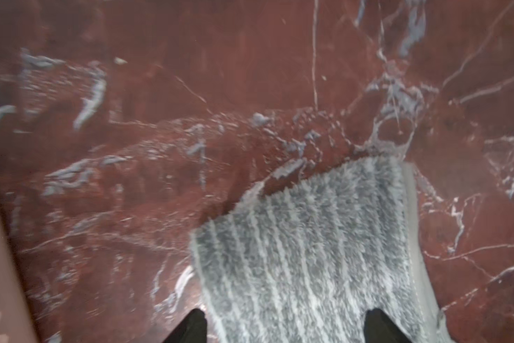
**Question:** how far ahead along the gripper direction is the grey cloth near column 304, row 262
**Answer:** 4 cm

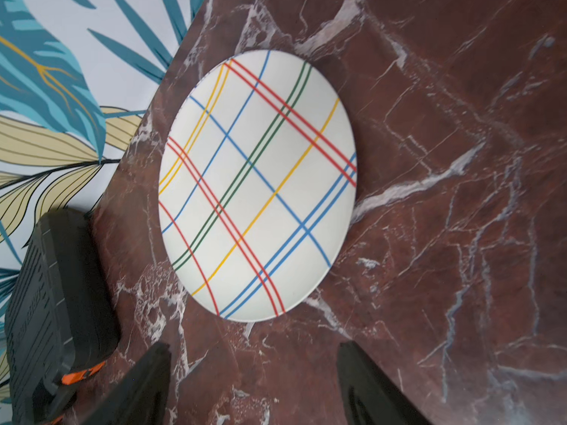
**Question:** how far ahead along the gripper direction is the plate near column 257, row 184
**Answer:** 18 cm

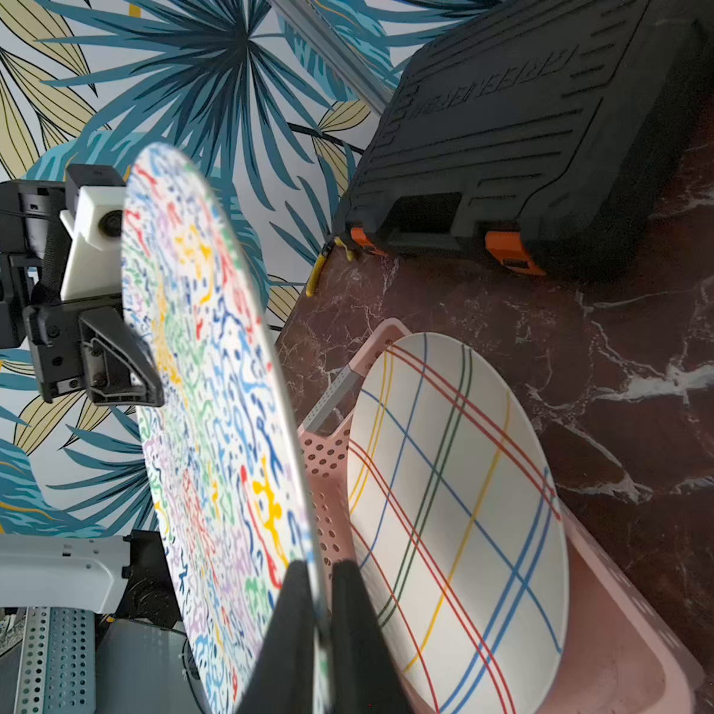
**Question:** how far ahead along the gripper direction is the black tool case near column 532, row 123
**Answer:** 32 cm

